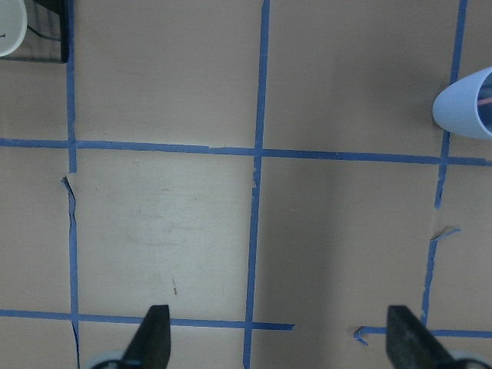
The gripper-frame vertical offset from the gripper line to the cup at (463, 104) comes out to five inches up.
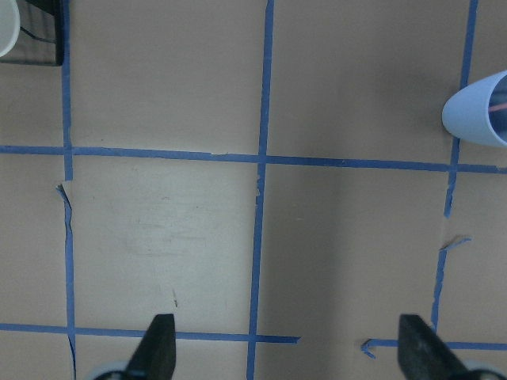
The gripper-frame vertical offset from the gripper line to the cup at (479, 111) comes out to four inches up.
